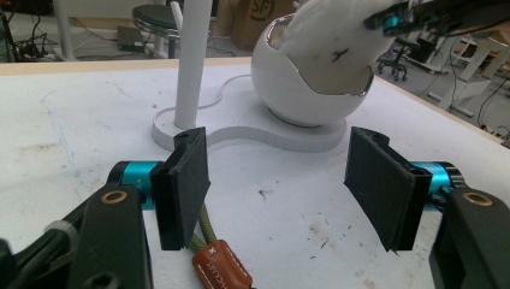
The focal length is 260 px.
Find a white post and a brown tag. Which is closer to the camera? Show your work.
White post: at (191, 57), depth ≈ 21.3 cm
Brown tag: at (221, 272), depth ≈ 14.9 cm
Depths: 14.9 < 21.3
Answer: brown tag
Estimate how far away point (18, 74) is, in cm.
27.8
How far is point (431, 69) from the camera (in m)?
3.79
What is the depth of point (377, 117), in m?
0.43
